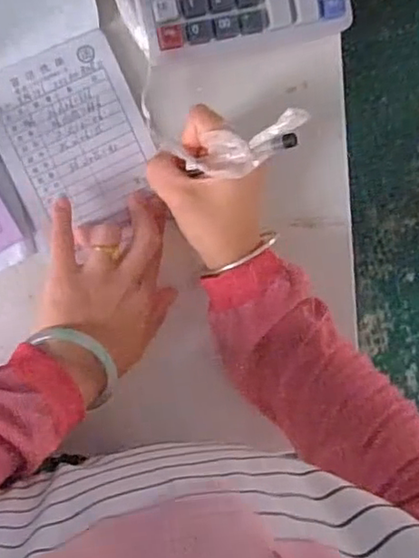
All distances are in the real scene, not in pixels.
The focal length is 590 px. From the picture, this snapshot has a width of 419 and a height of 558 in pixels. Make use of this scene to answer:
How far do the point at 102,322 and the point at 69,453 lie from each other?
0.387 feet

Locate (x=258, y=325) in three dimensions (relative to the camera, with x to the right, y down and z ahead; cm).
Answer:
(3.1, 3.3, 41.4)

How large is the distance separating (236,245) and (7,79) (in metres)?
0.199

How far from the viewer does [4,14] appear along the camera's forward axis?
15.90 inches

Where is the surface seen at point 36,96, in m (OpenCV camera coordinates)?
(-0.125, -0.131, 0.416)

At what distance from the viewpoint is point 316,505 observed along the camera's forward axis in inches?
11.84

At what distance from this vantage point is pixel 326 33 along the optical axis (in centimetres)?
47.1

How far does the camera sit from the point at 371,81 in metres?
1.419

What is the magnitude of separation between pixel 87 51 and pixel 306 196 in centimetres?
20.0

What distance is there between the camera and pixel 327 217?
1.618 feet

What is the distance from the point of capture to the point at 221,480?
0.302 meters

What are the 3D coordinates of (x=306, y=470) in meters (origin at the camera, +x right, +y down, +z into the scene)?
(0.050, 0.104, 0.327)

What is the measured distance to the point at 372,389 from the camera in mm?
411

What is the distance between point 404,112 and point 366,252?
0.326 metres

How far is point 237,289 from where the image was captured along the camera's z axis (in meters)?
0.415

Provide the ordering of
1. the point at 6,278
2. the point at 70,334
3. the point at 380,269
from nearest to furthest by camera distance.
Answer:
the point at 70,334 < the point at 6,278 < the point at 380,269

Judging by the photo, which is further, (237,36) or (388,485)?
(237,36)

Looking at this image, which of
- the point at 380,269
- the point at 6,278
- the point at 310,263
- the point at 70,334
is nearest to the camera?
the point at 70,334

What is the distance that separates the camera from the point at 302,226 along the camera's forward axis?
0.490m

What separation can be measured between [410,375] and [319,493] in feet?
4.149

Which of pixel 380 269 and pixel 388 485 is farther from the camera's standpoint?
pixel 380 269

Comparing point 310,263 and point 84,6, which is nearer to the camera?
point 84,6

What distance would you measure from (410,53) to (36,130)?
4.054ft
